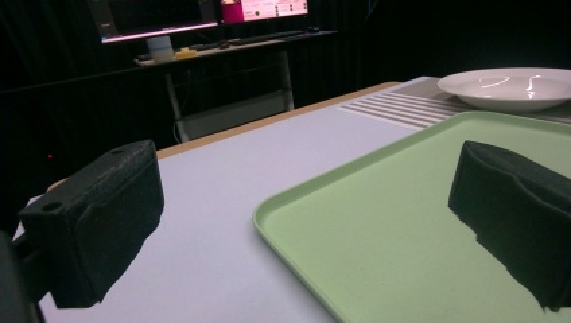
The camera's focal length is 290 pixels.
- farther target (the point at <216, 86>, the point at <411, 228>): The point at <216, 86>
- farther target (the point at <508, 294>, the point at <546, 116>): The point at <546, 116>
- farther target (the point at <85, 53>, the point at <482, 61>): The point at <85, 53>
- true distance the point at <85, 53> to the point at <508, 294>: 1.818m
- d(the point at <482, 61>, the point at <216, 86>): 1.395m
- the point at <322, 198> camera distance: 0.296m
